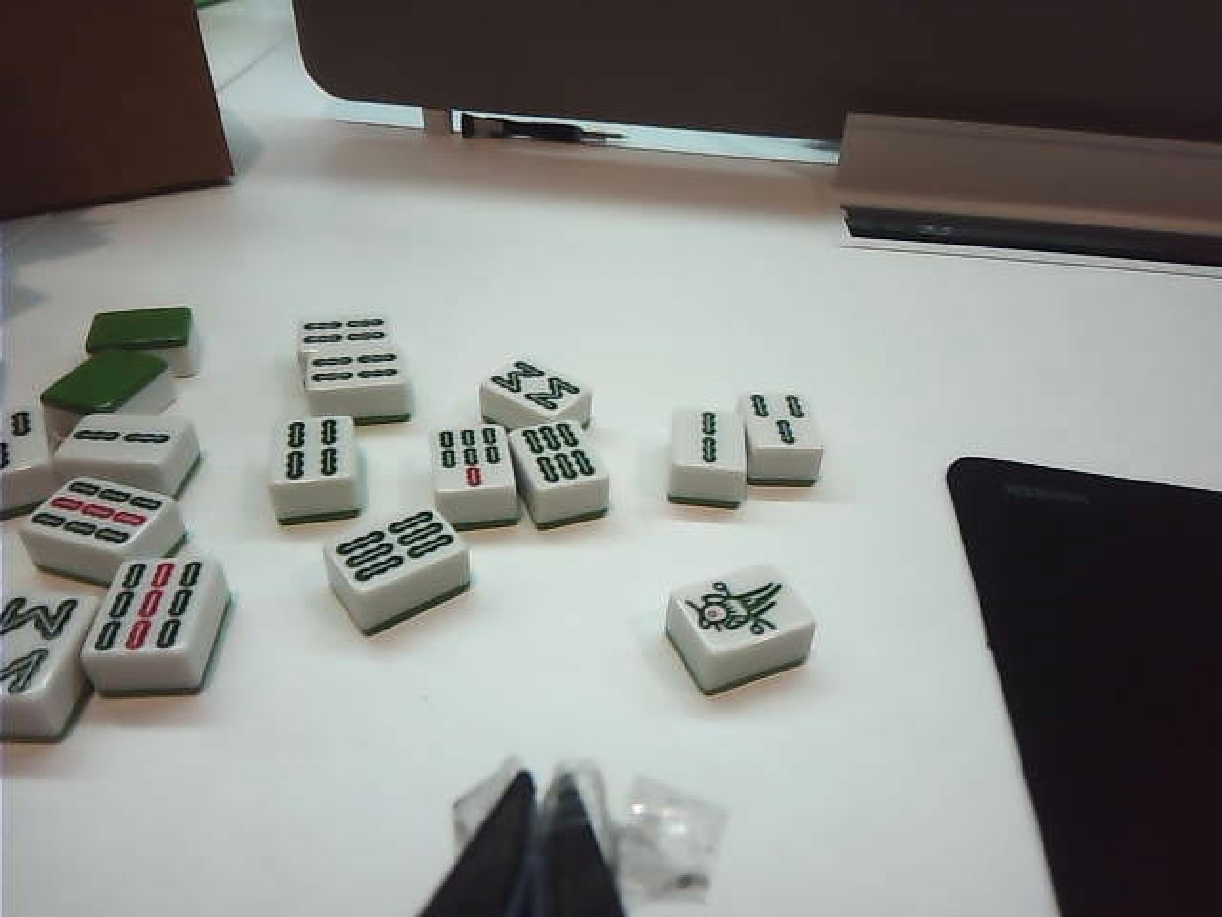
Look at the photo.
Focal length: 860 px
**Question:** Is the loose tile at pixel (398, 568) more than 60mm in width?
**Answer:** no

**Question:** Say how far the black mat at pixel (1125, 650) is from the loose tile at pixel (398, 568). Roughly is fine.
**Answer:** That's roughly 270mm.

**Question:** How far is the loose tile at pixel (398, 568) from me, looking through this camera? Roughly is fine.
**Answer:** The loose tile at pixel (398, 568) sits about 307mm away.

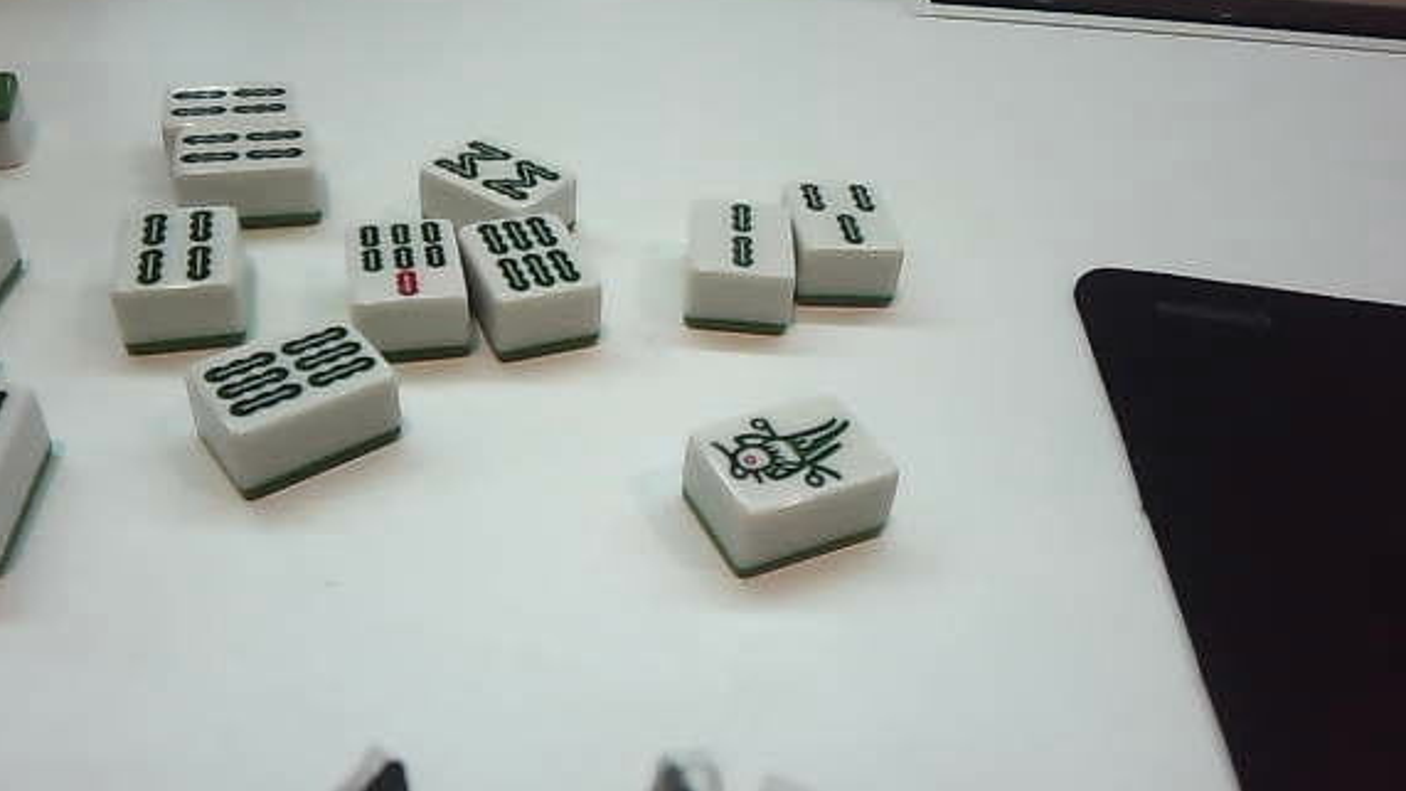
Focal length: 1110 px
**Question:** Is the bird-marked tile at pixel (794, 479) more than 63mm in width?
**Answer:** no

**Question:** Say how far the bird-marked tile at pixel (794, 479) is from the black mat at pixel (1284, 582). Roughly is fine.
**Answer:** That's roughly 123mm.

**Question:** How far is the black mat at pixel (1284, 582) from me, looking through this camera? Roughly is fine.
**Answer:** The black mat at pixel (1284, 582) sits about 273mm away.

